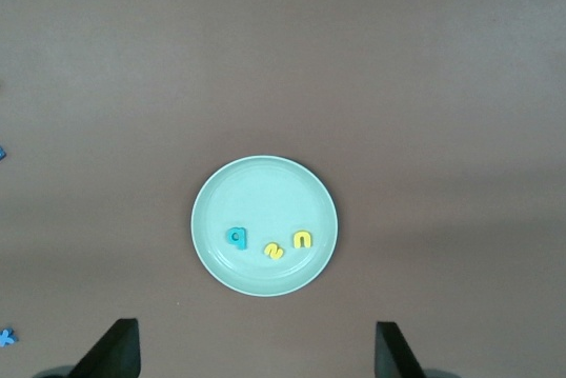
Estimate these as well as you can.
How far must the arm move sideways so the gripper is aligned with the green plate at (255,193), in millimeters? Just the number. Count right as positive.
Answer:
-30
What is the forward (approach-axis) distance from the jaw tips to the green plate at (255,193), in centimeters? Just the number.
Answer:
39.9
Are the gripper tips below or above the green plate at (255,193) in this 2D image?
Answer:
below
